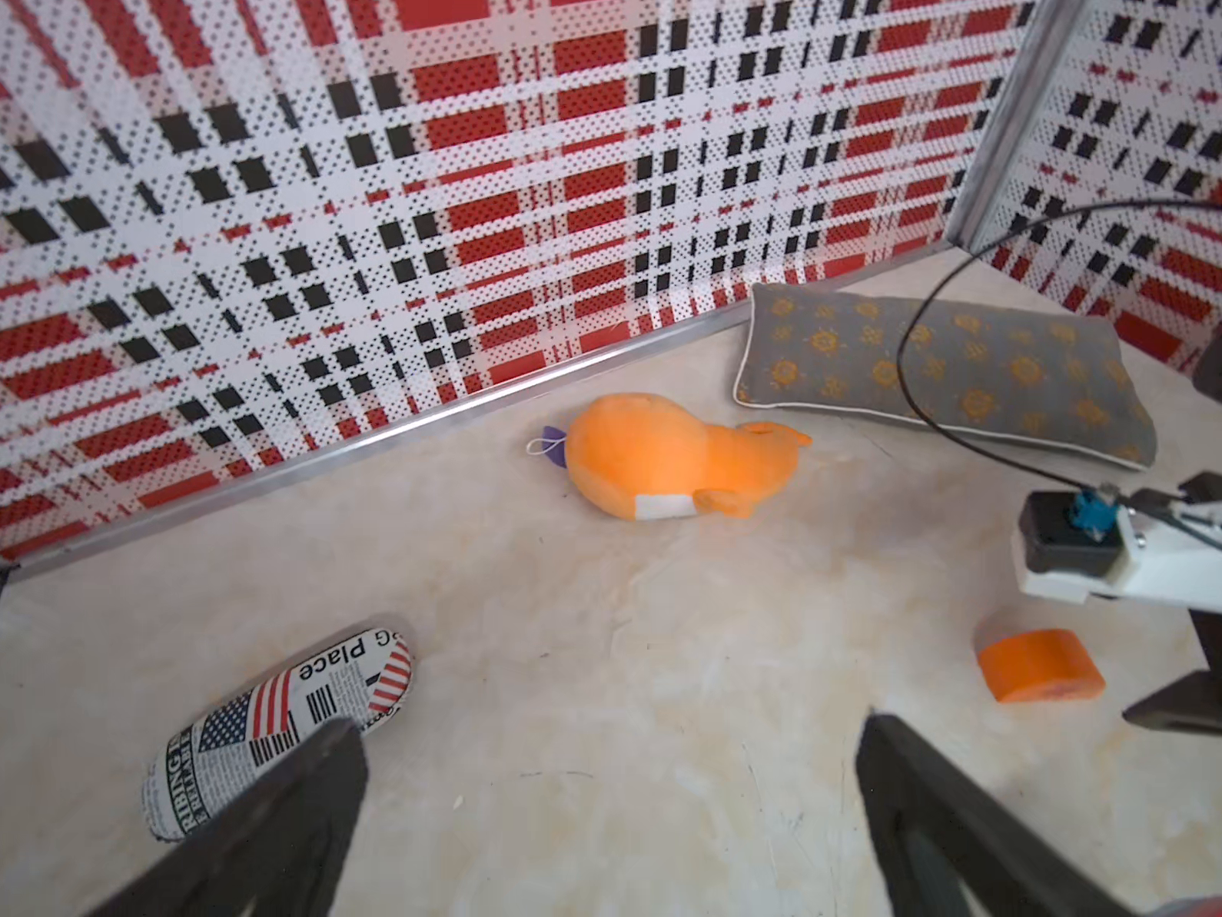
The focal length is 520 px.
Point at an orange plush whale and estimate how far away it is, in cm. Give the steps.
Location: (655, 463)
Edge pixels: (565, 439), (780, 490)
Apparent span = √((780 − 565)² + (490 − 439)²) = 221 px
Real span ≈ 18.4 cm
Distance from the camera = focal length × real span ÷ apparent span = 520 × 18.4 ÷ 221 = 43.3 cm
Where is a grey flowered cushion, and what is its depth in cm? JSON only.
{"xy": [1013, 373], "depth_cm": 48.1}
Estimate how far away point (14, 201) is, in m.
0.335
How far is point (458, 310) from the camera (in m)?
0.542
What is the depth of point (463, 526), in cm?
46.3
